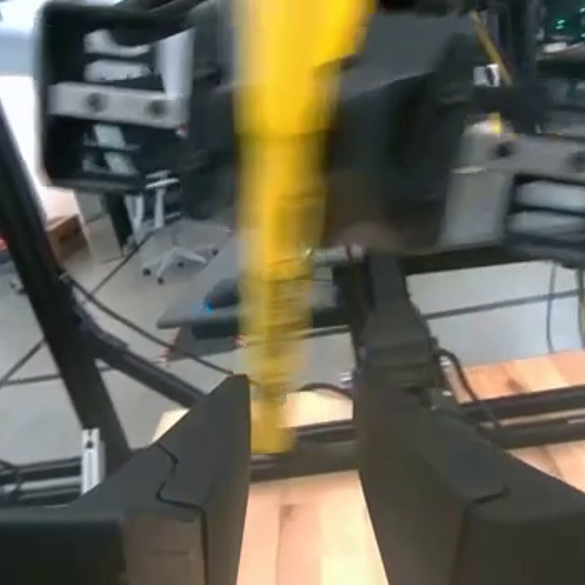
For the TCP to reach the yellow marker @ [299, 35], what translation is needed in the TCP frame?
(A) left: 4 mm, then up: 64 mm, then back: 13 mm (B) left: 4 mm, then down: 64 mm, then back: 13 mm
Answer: (A)
